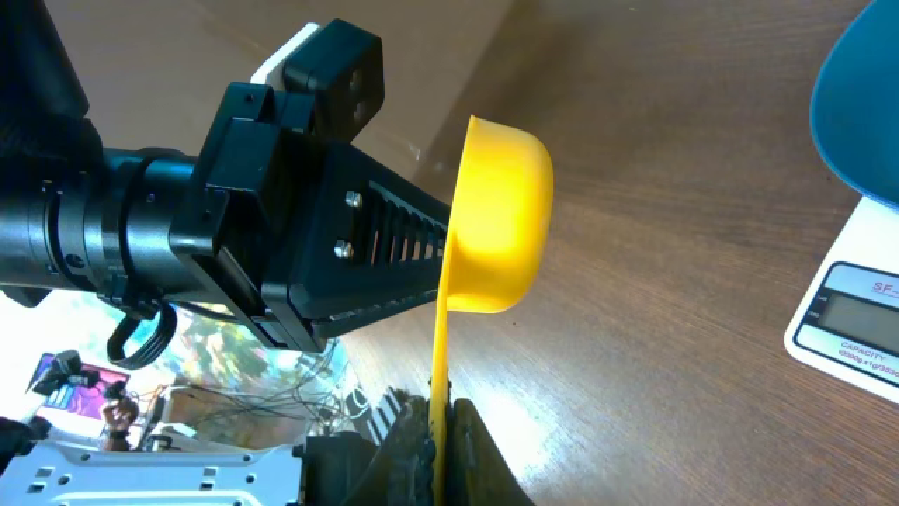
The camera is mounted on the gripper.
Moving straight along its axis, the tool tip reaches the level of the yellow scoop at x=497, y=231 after 48 millimetres.
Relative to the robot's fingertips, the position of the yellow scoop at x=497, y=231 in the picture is higher.
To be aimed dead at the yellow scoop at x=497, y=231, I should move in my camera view up.
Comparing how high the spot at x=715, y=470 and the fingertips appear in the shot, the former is lower.
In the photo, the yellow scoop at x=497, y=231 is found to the right of the gripper.
